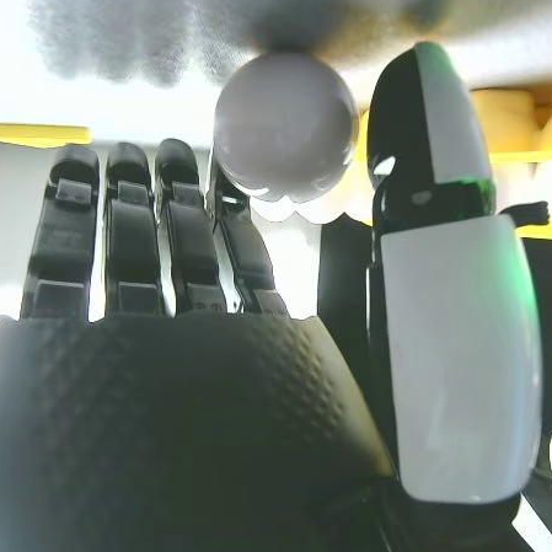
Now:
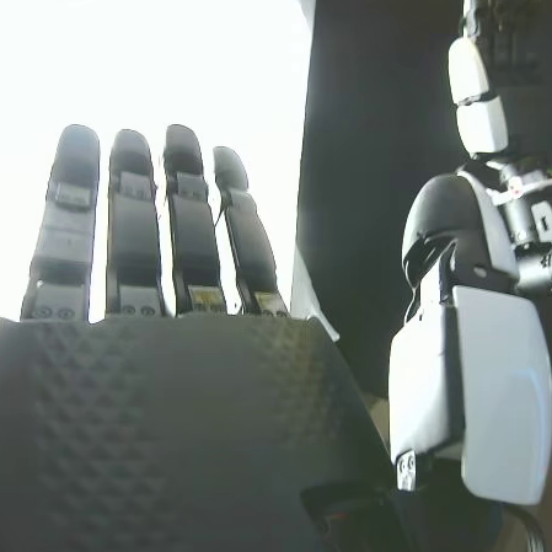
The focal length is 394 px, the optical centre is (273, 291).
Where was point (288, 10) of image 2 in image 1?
[292, 236]
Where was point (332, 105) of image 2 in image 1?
[349, 314]
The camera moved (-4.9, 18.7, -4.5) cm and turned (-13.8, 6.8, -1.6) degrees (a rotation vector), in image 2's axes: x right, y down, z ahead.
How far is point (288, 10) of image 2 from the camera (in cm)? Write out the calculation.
Match in image 1: (292, 236)
Lens distortion: too large to triangulate
Estimated depth ≈ 50.2 cm
